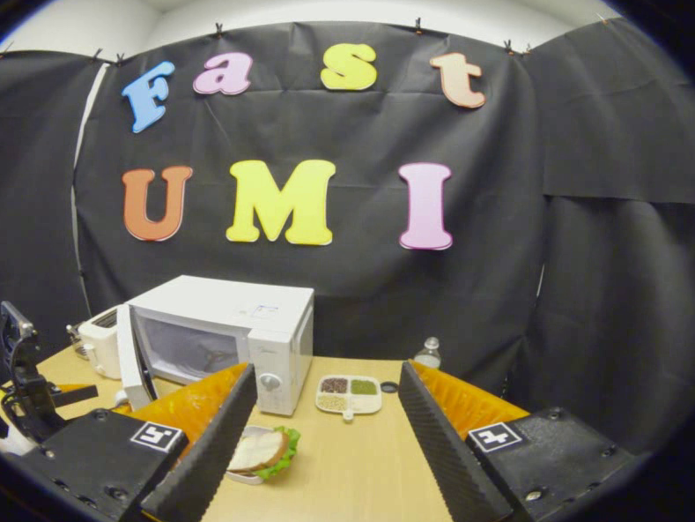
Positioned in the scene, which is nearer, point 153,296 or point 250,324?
point 250,324

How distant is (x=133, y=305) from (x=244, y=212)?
1.646 feet

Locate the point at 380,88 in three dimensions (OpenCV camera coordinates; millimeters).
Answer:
(131, -665, 801)

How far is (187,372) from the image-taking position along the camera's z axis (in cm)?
58.8

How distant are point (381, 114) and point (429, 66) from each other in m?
0.314

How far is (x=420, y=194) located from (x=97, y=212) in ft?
4.323

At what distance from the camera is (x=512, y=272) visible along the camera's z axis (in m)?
0.850

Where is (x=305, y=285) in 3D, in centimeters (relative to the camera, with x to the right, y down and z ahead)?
(-13.9, 9.1, 92.9)

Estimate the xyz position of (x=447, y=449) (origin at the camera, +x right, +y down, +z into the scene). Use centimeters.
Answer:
(3.7, 7.3, 7.3)

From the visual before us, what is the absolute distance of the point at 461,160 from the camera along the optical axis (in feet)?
2.662

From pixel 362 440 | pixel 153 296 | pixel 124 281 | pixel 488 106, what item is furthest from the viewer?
pixel 124 281

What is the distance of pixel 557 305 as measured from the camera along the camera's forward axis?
2.356 ft

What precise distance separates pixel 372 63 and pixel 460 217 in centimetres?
68.9

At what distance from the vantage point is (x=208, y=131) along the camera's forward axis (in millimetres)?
821

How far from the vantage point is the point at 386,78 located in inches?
31.14

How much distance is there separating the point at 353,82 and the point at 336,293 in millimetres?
825

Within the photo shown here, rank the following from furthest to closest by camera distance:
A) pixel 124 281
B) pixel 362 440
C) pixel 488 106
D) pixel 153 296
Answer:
pixel 124 281 > pixel 488 106 > pixel 153 296 > pixel 362 440

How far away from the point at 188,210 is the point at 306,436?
88.3cm

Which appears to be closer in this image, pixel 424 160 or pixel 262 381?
pixel 262 381

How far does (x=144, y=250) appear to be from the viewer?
35.63 inches

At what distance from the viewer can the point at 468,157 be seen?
2.636ft

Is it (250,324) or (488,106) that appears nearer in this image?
(250,324)

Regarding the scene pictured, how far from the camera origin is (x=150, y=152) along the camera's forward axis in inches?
32.61
